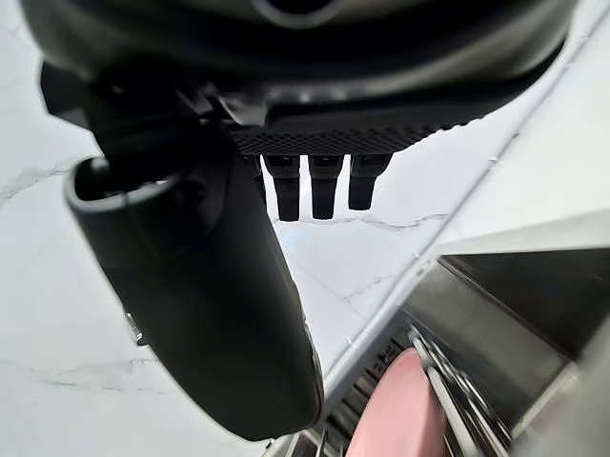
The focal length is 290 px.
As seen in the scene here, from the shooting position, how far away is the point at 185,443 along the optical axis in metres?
0.591

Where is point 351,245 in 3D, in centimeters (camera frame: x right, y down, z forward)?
(8.4, 2.4, 57.4)

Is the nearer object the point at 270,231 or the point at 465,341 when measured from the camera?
the point at 270,231

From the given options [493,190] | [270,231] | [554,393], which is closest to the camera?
[270,231]

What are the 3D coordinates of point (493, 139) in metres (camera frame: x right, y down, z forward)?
(0.345, -0.177, 0.536)

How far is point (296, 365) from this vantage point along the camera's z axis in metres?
0.072

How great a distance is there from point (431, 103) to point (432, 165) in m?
0.556

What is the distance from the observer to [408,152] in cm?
56.3

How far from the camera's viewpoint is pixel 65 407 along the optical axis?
603 millimetres

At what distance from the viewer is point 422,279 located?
385 mm

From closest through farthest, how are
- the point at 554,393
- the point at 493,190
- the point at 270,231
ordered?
the point at 270,231 < the point at 554,393 < the point at 493,190

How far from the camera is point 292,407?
0.073m

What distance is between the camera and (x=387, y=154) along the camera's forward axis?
0.101 metres

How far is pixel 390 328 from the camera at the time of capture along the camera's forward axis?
0.389 metres

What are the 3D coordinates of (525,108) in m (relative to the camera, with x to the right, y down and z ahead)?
(0.402, -0.233, 0.527)

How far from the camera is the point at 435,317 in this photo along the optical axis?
0.377 meters

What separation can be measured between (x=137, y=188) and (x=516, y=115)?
2.194ft

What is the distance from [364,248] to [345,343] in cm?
19.0

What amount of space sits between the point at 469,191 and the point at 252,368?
0.578 meters

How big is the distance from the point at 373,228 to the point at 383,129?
516 mm

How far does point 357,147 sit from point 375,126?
1.4cm

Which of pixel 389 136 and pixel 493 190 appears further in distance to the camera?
pixel 493 190
